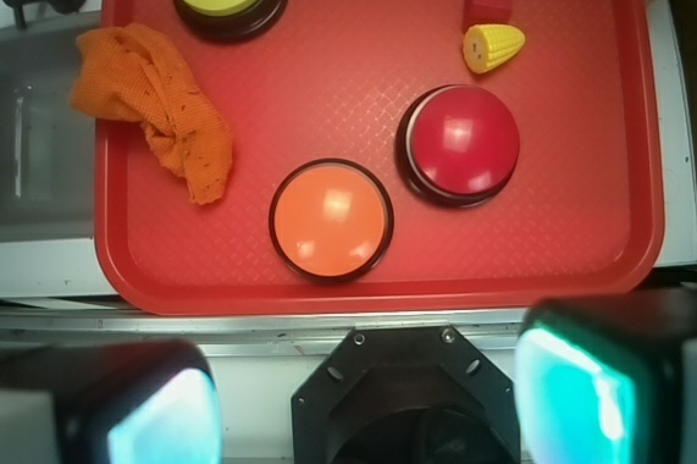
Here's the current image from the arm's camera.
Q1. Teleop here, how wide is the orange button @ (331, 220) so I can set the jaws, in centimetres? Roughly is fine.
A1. 8 centimetres

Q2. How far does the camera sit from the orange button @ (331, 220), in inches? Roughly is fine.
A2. 10 inches

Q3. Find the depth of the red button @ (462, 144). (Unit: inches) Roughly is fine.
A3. 10 inches

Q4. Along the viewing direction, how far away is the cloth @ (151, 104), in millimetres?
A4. 233 millimetres

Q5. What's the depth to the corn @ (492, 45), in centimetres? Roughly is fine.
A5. 26 centimetres

